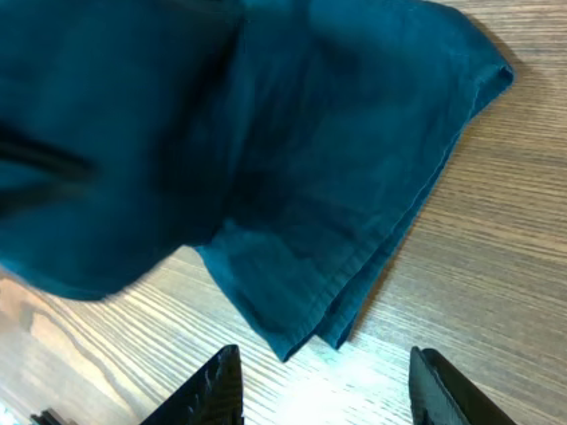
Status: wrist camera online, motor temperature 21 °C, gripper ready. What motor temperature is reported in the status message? The reported motor temperature is 21 °C.
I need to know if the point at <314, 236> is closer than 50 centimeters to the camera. Yes
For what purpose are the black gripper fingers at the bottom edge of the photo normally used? Grasping and holding objects
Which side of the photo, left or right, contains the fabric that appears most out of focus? The left side
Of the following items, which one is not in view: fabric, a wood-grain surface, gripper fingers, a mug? Mug
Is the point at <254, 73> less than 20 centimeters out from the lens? No
